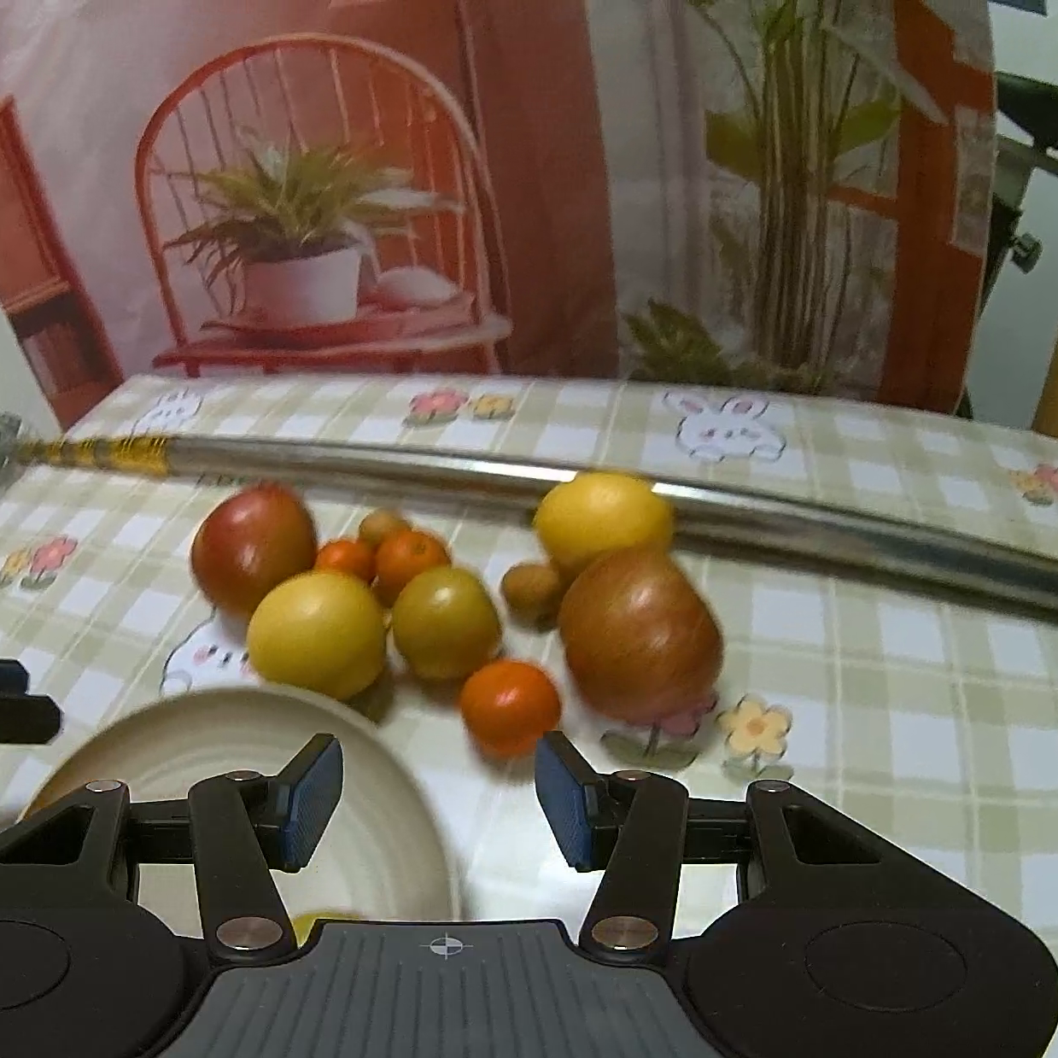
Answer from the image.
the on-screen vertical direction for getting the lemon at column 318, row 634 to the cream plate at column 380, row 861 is down
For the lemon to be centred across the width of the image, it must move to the right.
